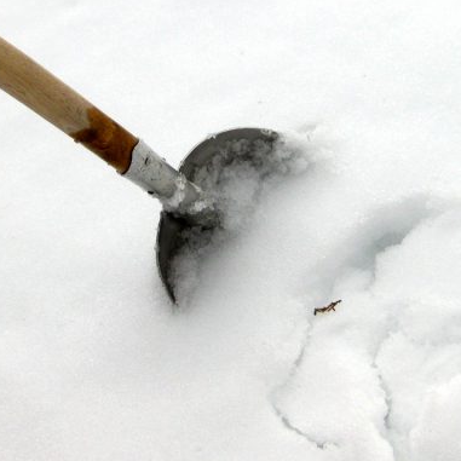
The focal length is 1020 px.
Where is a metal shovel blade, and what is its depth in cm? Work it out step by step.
Position in the image: (224, 185)
Edges: (163, 284), (261, 128)
Size in the image = √((261 - 163)² + (284 - 128)²) = 184 px
True size ≈ 20.4 cm
Distance = focal length × true size / size in the image = 1020 × 20.4 / 184 = 113.1 cm
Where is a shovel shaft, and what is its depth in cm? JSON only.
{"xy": [61, 108], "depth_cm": 90.3}
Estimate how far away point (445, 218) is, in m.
1.089
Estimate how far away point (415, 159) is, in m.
1.129
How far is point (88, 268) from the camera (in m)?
1.179
